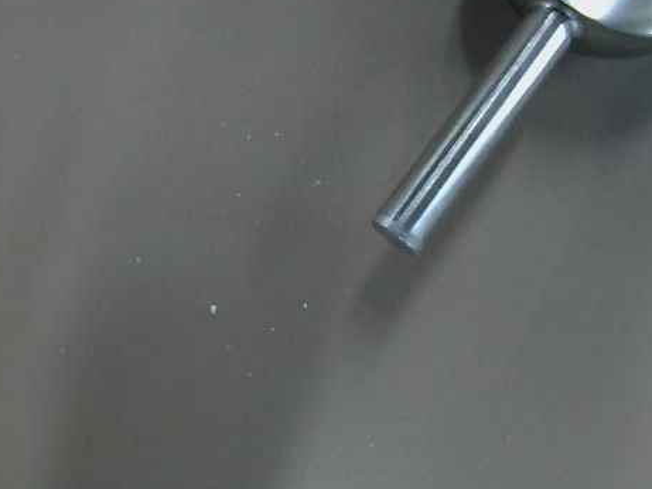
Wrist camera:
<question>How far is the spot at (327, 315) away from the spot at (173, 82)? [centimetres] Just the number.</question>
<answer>11.4</answer>
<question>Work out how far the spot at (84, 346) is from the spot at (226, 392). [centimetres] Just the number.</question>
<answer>6.1</answer>
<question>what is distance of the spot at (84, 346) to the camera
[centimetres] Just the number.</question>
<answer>26.9</answer>
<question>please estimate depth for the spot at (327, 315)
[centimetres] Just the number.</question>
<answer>26.3</answer>
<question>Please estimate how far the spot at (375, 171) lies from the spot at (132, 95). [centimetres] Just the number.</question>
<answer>10.4</answer>
